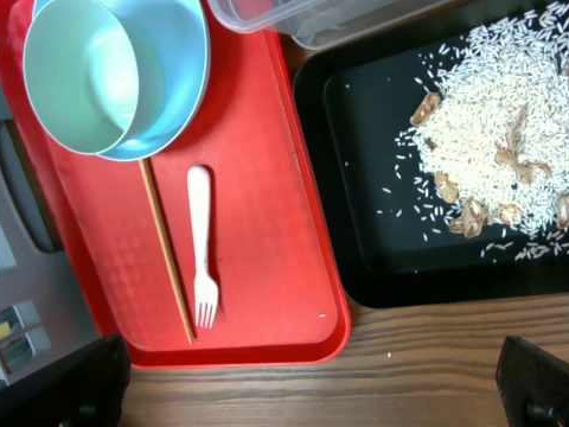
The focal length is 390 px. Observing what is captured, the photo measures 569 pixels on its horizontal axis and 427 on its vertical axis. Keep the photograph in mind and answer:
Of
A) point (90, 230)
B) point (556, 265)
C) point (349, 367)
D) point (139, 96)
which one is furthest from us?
point (90, 230)

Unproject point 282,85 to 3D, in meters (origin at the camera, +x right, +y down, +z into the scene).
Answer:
(-0.001, -0.098, 0.295)

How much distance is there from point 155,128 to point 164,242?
0.371 ft

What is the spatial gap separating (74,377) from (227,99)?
28.1 cm

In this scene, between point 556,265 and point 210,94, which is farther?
point 210,94

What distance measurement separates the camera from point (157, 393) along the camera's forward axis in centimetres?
46.3

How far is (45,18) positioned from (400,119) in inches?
11.35

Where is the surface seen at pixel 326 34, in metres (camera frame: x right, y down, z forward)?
(0.031, -0.128, 0.274)

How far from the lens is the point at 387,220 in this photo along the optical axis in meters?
0.300

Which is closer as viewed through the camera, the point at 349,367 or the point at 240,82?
the point at 240,82

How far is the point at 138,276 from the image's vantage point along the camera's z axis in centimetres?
42.2

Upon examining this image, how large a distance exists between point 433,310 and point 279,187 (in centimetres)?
16.3

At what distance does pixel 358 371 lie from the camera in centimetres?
34.7

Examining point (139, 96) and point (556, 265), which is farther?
point (139, 96)

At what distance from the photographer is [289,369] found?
377 mm

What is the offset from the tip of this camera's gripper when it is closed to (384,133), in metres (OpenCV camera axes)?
(0.068, -0.094, 0.188)

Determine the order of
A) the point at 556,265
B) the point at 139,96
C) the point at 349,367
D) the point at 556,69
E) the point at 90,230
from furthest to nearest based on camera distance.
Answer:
the point at 90,230 > the point at 349,367 > the point at 139,96 > the point at 556,265 > the point at 556,69

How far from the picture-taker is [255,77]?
31.2cm

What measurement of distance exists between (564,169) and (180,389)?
0.432 metres

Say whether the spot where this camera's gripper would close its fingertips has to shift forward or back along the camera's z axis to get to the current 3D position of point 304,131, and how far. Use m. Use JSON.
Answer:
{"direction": "forward", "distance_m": 0.183}

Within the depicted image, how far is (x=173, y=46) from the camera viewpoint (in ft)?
1.058

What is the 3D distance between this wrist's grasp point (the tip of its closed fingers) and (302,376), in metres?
0.306

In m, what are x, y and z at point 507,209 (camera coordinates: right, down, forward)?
(0.158, -0.003, 0.260)

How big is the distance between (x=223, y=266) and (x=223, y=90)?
161 millimetres

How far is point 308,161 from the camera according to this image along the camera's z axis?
288mm

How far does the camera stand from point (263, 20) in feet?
0.646

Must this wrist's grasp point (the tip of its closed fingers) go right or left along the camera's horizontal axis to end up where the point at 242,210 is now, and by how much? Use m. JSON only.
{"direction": "left", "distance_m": 0.044}
